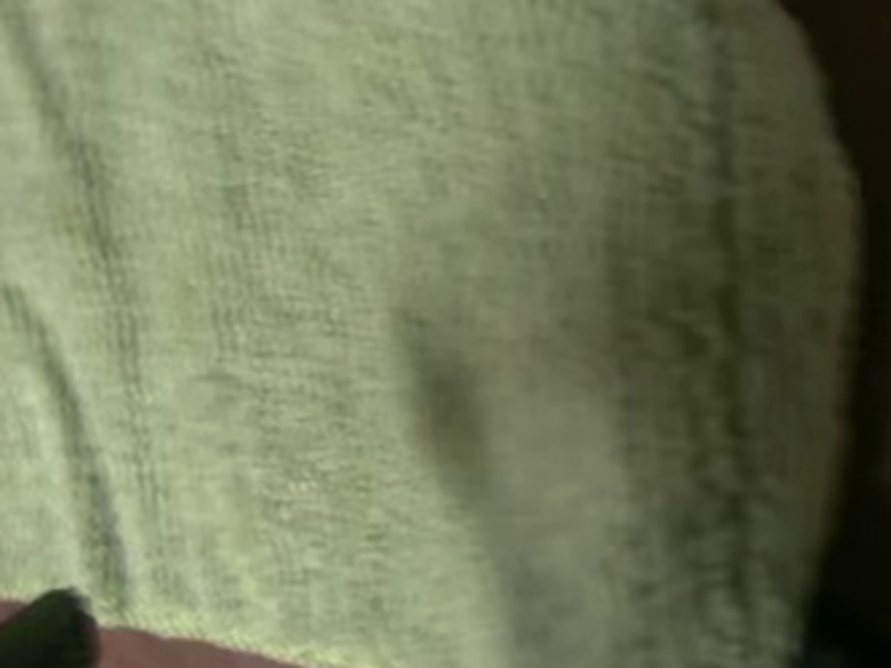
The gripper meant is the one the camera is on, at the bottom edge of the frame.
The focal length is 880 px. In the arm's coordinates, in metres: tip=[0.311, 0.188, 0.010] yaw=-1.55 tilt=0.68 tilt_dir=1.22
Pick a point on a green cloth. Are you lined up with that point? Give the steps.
Green cloth: at (253, 270)
Going straight down, the gripper lands at: (491, 604)
Gap right in the picture ≈ -0.045 m
Gap up in the picture ≈ 0.037 m
Picture right, in the arm's axes = (cos(yaw), sin(yaw)) = (cos(-1.55), sin(-1.55)) = (0.021, -1.000)
Picture up, in the arm's axes = (-sin(yaw), cos(yaw)) = (1.000, 0.021)
Move = gap right · picture right + gap up · picture up = -0.045 · (0.021, -1.000) + 0.037 · (1.000, 0.021) = (0.036, 0.046) m
Target = tip + move = (0.311, 0.188) + (0.036, 0.046) = (0.347, 0.234) m
Length of the move = √(0.036² + 0.046²) = 0.058 m
Lined up (within 0.02 m)? 0.058 ≥ 0.02, so no
